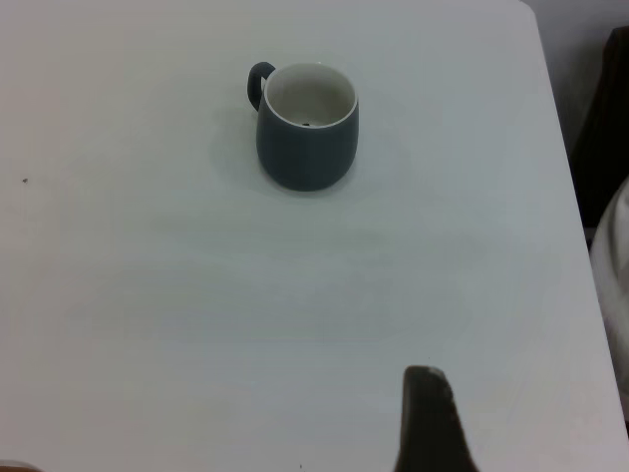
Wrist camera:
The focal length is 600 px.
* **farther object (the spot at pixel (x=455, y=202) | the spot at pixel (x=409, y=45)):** the spot at pixel (x=409, y=45)
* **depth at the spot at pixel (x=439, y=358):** 49.0 cm
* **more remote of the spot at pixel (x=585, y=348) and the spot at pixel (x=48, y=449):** the spot at pixel (x=585, y=348)
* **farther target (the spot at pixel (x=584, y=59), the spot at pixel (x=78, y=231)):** the spot at pixel (x=584, y=59)
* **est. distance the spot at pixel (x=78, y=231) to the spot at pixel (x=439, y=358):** 31.9 cm
